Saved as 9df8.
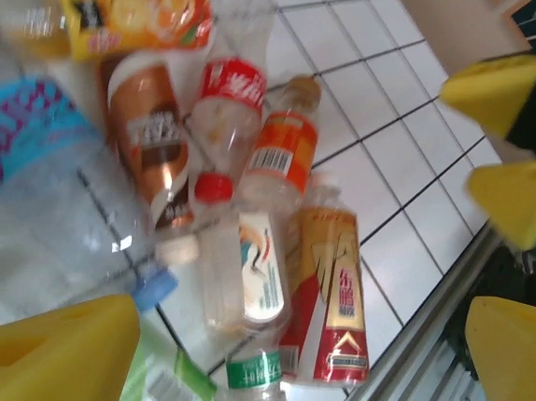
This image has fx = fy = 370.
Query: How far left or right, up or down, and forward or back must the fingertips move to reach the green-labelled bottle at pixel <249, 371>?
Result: To get to the green-labelled bottle at pixel <249, 371>: 3.5 cm to the left, 16.0 cm down and 9.9 cm forward.
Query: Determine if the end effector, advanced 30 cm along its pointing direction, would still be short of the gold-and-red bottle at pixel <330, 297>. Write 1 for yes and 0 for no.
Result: 0
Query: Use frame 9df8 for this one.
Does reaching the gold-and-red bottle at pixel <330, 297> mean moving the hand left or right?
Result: The answer is right.
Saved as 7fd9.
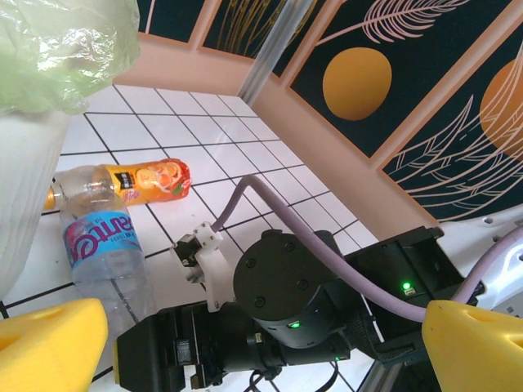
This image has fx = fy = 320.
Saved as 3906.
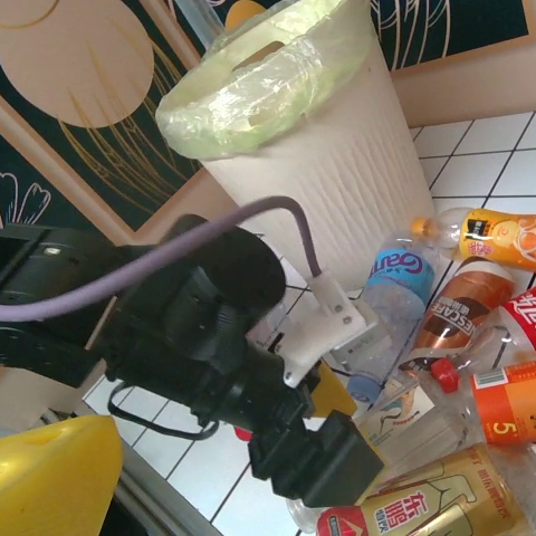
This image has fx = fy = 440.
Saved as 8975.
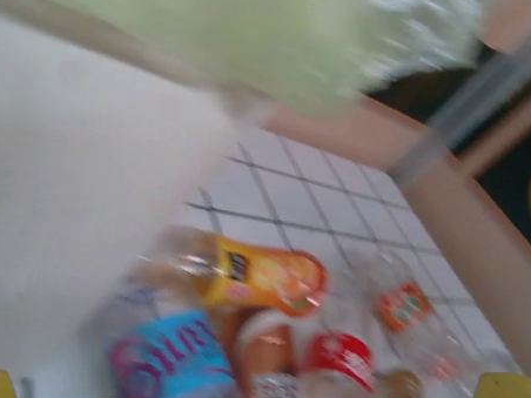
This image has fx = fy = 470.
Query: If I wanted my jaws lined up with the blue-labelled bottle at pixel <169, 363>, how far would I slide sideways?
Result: 4.1 cm to the left, approximately.
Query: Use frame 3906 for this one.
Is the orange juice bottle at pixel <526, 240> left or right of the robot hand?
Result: Looks like right.
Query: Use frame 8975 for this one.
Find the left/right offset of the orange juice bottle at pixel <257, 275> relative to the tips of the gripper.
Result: That's 1.4 cm to the right.
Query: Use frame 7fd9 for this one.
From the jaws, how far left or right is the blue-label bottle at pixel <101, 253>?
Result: 15.6 cm to the left, approximately.
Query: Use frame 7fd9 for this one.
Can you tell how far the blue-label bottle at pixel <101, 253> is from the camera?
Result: Its depth is about 31.2 cm.
